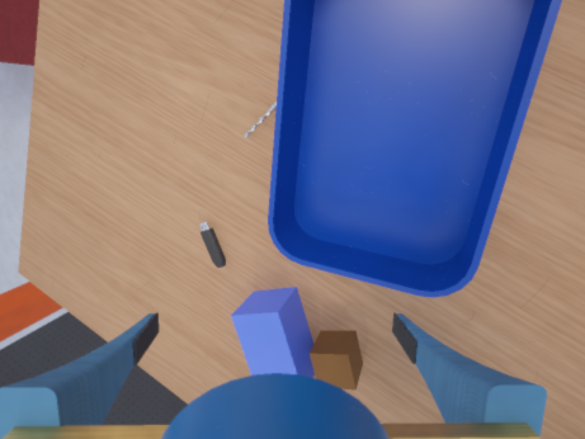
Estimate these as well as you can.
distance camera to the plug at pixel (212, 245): 0.294 metres.
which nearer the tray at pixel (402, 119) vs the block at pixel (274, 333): The tray.
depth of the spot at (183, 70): 0.264 metres.
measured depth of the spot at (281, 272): 0.285 metres.
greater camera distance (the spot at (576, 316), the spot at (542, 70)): The spot at (576, 316).
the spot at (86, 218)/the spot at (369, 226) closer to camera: The spot at (369, 226).
